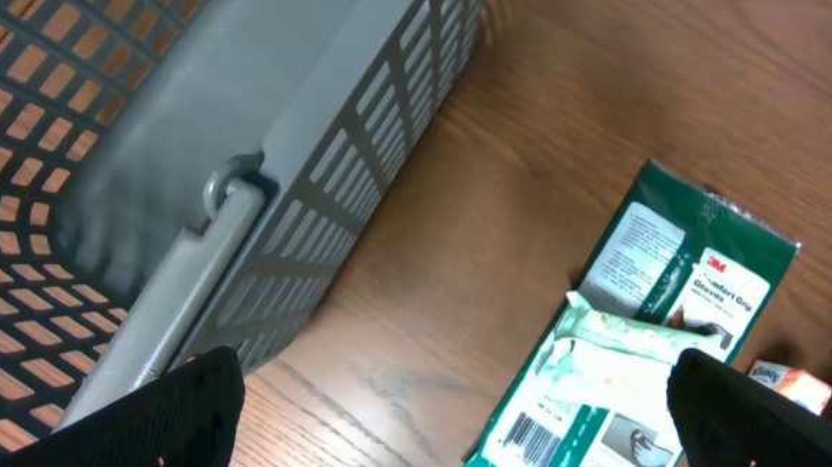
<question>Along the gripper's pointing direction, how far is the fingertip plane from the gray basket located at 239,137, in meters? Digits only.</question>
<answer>0.317</answer>
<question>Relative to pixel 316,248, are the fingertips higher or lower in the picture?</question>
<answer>lower</answer>
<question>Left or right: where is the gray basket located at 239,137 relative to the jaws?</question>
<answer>left</answer>
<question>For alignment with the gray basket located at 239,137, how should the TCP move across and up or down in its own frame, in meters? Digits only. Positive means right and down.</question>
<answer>-0.184, 0.048</answer>
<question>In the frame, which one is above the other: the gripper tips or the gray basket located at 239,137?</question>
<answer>the gray basket located at 239,137</answer>
